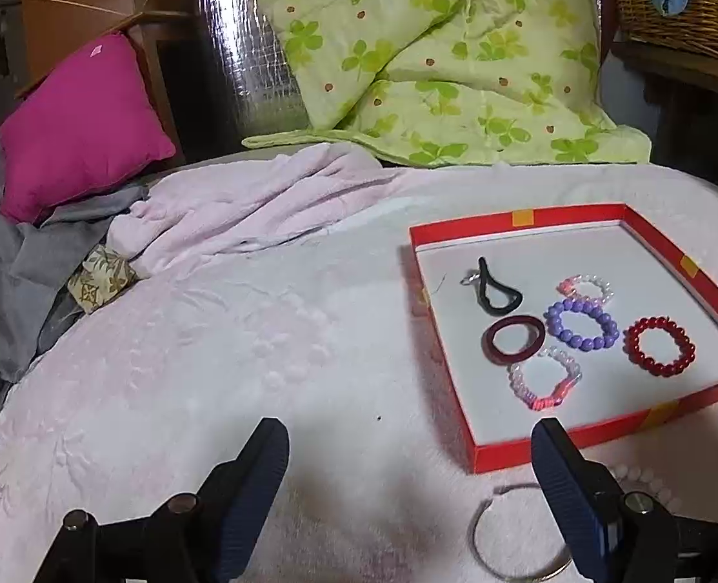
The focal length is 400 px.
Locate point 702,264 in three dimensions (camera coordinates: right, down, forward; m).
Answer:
(0.386, -0.040, 0.322)

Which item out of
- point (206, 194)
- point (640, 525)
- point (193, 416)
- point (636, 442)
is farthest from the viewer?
point (206, 194)

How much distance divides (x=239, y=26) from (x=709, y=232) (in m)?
1.092

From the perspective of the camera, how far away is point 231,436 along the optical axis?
0.875 feet

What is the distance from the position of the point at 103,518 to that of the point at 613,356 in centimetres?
41.0

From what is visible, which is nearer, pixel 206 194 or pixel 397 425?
pixel 397 425

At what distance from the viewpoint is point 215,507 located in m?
0.072

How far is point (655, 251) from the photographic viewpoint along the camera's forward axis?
335mm

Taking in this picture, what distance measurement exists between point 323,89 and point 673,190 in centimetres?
73.1

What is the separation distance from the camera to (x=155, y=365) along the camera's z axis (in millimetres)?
351

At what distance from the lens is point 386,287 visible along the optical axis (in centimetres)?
37.9

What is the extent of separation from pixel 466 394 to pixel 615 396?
0.107m

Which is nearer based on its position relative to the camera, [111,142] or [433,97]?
[111,142]

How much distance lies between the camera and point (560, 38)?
71.0cm

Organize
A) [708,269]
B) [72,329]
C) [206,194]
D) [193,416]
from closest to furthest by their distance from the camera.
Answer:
[193,416] < [708,269] < [72,329] < [206,194]

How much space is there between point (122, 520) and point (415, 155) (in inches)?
26.68

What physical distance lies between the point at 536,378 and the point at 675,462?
117 mm

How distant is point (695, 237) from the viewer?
36.6 cm

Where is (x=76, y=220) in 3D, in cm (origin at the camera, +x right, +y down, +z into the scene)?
(-51.9, -13.6, 57.8)

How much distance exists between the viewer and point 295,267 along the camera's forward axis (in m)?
0.449

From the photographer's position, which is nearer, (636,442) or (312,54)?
(636,442)

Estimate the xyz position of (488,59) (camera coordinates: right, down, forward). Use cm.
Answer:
(26.8, -52.4, 73.6)

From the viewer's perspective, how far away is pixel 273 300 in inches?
15.57
